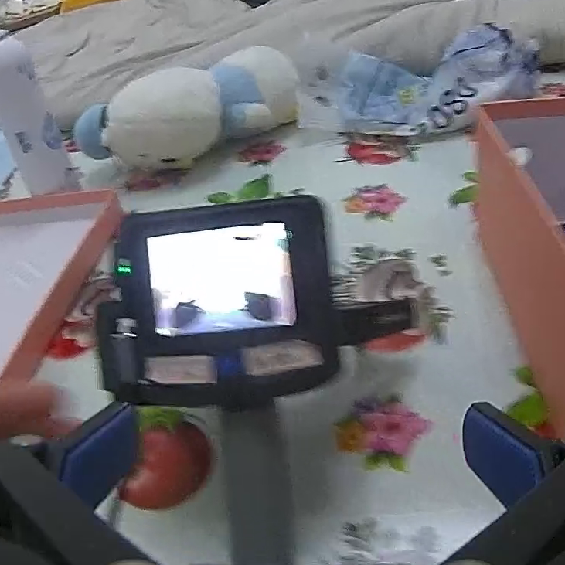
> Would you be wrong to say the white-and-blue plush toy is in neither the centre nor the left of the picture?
yes
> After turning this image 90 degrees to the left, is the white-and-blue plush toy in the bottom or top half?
bottom
